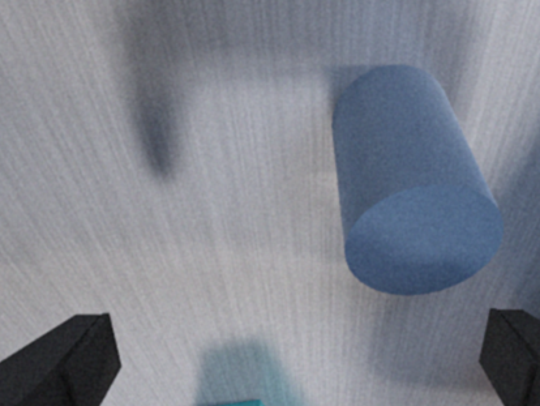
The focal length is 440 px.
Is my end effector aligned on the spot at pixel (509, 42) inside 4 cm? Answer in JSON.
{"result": false}
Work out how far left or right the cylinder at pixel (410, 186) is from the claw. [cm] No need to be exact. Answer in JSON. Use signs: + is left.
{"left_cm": -2}
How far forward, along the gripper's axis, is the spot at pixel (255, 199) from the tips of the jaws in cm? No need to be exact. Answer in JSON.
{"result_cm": 3}
